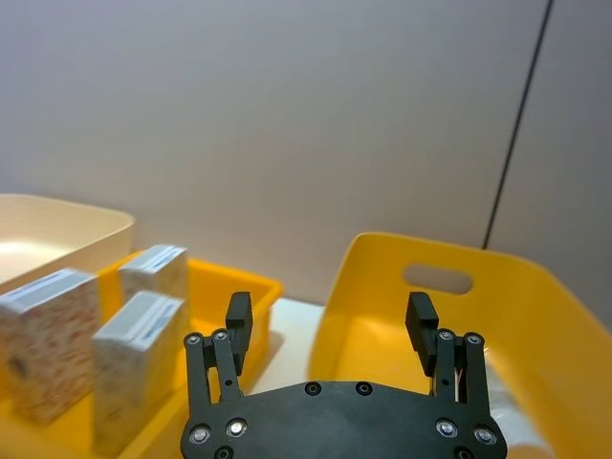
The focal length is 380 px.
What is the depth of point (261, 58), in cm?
42.5
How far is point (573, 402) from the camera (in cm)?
29.7
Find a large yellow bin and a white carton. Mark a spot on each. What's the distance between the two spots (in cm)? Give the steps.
Large yellow bin: pixel (549, 348), depth ≈ 34.5 cm
White carton: pixel (50, 316), depth ≈ 26.6 cm
Difference across the image ≈ 41.0 cm
Depth difference = 34.5 - 26.6 = 7.9 cm
Total distance = sqrt(difference across the image^2 + depth difference^2) = sqrt(41.0^2 + 7.9^2) = 41.8 cm
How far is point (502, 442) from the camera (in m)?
0.108
